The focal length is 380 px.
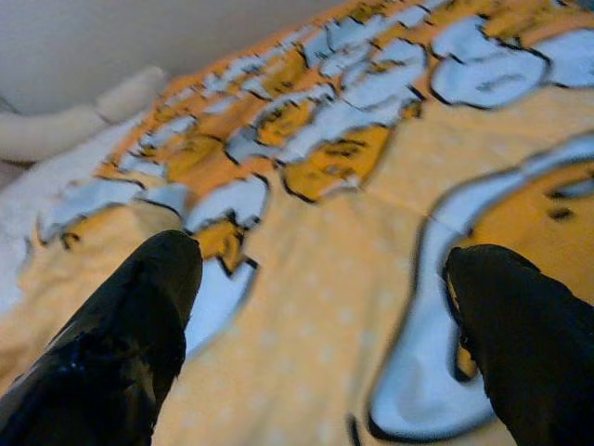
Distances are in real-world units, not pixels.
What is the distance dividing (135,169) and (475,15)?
2.077 feet

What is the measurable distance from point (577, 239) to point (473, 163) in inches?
4.01

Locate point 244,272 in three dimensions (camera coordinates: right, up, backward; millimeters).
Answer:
(-47, -44, -334)

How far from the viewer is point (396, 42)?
611 millimetres

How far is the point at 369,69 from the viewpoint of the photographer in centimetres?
56.8

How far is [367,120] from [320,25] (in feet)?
2.301

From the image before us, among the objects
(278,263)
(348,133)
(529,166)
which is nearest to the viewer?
(529,166)

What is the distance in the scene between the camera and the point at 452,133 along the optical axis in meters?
0.342

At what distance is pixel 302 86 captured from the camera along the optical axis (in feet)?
2.192

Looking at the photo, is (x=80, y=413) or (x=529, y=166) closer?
(x=80, y=413)

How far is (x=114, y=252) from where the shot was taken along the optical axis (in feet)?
1.248

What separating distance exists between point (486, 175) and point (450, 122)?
0.313 ft

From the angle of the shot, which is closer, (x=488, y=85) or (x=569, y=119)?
(x=569, y=119)

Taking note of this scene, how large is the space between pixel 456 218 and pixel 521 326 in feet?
0.667

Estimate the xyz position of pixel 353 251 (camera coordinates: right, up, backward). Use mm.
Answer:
(42, -22, -288)

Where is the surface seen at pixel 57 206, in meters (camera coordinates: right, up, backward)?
(-0.325, 0.022, -0.506)

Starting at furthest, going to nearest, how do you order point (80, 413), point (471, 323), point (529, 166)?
point (529, 166), point (471, 323), point (80, 413)

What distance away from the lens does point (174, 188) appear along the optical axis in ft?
1.572

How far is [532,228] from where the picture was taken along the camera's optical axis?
0.762ft

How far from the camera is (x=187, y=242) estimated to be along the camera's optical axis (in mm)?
102

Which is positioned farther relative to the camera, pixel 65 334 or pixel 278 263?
pixel 278 263

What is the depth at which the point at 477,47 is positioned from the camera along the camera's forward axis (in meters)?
0.454

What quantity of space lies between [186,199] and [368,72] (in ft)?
1.067
